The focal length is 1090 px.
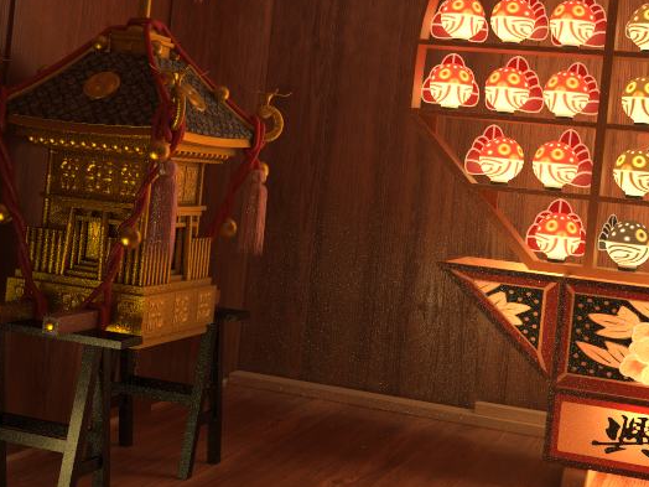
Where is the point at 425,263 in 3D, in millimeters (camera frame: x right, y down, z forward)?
(380, 73, 4111)

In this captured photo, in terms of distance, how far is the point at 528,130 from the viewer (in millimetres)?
3956

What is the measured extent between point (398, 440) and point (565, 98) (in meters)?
1.24

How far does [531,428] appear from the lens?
3865mm

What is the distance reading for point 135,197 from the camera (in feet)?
8.31

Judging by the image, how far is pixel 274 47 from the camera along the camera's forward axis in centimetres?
429

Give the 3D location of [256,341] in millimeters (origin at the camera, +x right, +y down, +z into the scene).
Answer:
(-263, 381, 4358)

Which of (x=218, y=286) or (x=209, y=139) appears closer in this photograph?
(x=209, y=139)

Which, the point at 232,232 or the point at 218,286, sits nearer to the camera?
the point at 232,232

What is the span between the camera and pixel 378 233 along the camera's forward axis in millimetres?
4171

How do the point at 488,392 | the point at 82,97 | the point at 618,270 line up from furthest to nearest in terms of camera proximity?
the point at 488,392 > the point at 618,270 > the point at 82,97

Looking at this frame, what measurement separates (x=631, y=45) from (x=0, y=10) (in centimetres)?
218

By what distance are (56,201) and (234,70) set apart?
148cm

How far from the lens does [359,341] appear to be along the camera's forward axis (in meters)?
4.21

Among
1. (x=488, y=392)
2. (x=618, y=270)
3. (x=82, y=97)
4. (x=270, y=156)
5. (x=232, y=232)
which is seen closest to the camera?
(x=82, y=97)

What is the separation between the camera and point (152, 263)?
2482 millimetres

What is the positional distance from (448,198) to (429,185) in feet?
0.30

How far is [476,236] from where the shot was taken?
13.3ft

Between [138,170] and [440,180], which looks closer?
[138,170]

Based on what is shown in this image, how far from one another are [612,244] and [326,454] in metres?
1.07

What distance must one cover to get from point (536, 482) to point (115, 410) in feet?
4.36

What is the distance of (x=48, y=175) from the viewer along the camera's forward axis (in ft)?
8.97

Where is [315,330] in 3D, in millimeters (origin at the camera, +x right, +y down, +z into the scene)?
(-34, 332, 4272)
